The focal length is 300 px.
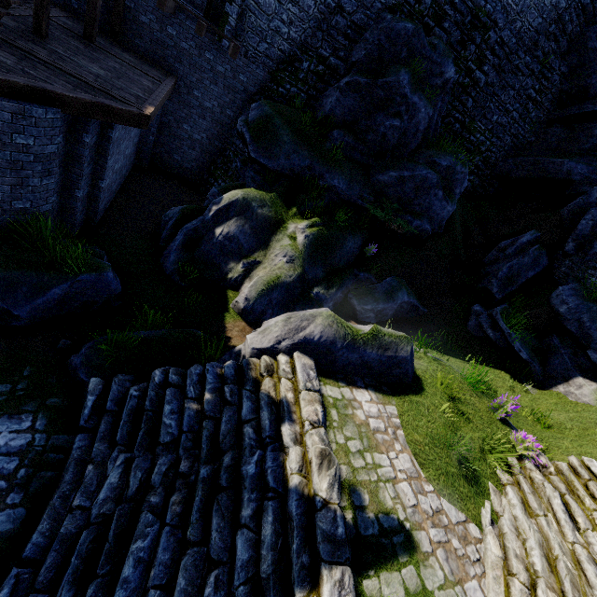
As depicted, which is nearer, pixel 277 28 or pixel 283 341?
pixel 283 341

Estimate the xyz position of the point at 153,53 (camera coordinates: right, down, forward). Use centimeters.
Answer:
(-585, -988, 1204)

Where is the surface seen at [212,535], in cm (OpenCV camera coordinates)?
(-109, 300, 378)

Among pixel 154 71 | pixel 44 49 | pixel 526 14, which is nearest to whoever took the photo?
pixel 44 49

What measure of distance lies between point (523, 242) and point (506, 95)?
7.75 metres

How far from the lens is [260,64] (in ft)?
42.7

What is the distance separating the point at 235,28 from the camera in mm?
12070

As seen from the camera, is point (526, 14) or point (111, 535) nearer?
point (111, 535)

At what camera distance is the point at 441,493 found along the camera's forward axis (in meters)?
5.28

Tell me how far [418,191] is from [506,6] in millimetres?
9403

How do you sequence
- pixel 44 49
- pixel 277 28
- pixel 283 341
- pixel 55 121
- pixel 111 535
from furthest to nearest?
pixel 277 28, pixel 44 49, pixel 55 121, pixel 283 341, pixel 111 535

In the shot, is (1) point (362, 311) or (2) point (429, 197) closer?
(1) point (362, 311)

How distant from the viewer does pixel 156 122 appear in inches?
509

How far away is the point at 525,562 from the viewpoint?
480 cm

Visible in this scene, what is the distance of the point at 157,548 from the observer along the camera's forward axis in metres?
3.68

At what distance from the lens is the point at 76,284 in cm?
646

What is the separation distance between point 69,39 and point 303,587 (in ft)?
45.1

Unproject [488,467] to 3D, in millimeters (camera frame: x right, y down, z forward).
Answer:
(3875, 3456, 6094)

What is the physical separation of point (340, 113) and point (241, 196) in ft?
19.7

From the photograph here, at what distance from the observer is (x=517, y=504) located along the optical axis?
5.51 metres

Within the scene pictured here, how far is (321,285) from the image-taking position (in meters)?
10.5

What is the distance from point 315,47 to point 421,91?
494 centimetres

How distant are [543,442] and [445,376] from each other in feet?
8.56
